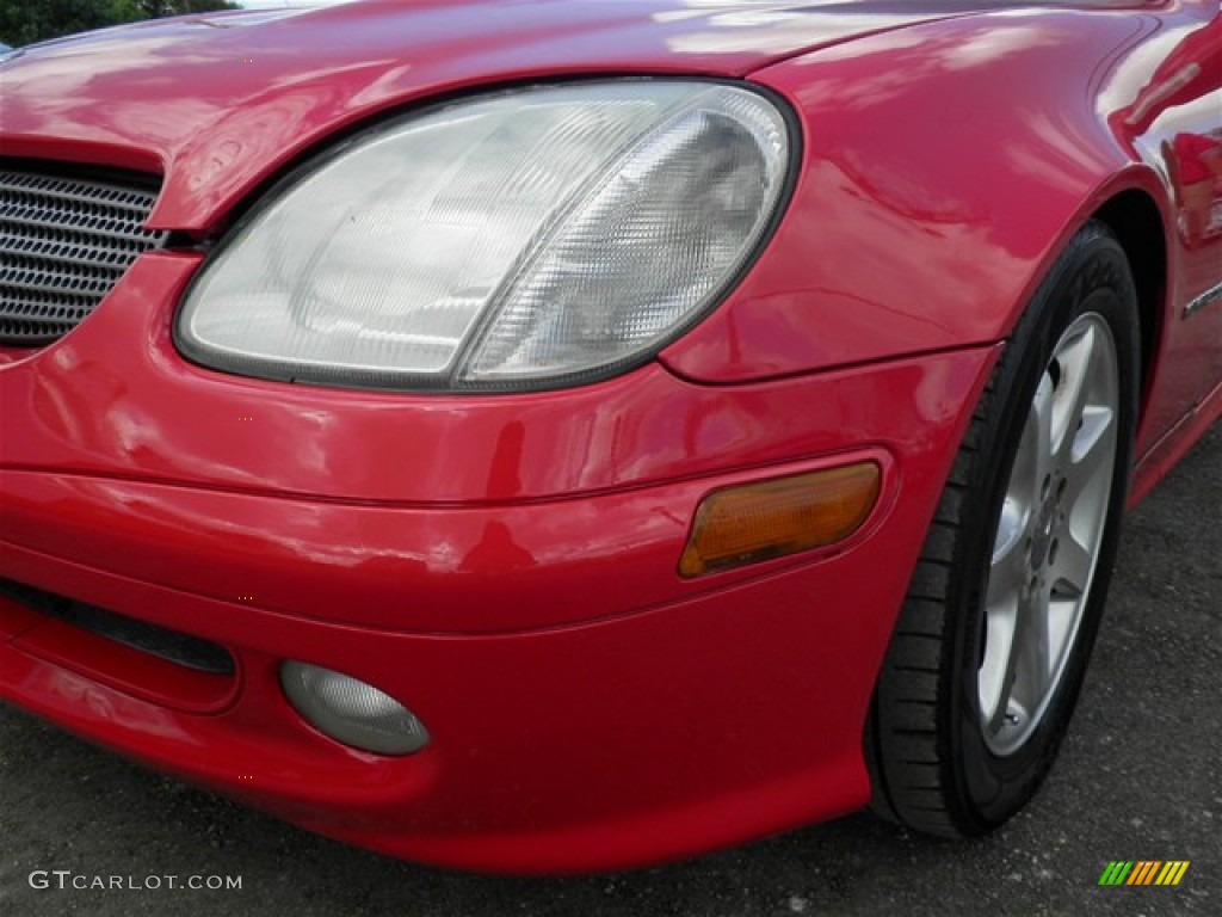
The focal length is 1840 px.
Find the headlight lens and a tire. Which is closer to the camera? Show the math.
Headlight lens: pixel (500, 242), depth: about 153.1 cm
Tire: pixel (1012, 560), depth: about 181.3 cm
Depths: 153.1 < 181.3
Closer: headlight lens
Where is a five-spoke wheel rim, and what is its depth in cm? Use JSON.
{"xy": [1050, 536], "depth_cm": 191.7}
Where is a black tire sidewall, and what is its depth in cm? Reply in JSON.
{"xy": [998, 459], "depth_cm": 162.6}
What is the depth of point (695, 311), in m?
1.481
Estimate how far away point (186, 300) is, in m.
1.574
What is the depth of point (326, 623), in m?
1.459
